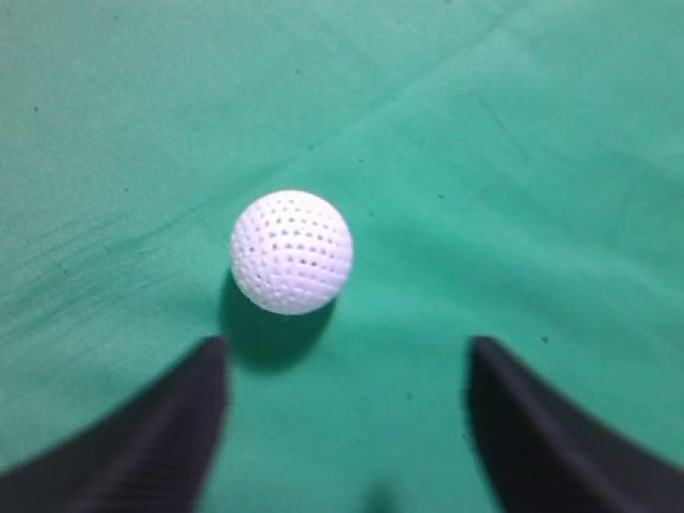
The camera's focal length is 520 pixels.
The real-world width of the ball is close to 38 millimeters.
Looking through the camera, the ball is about 155 millimeters away.
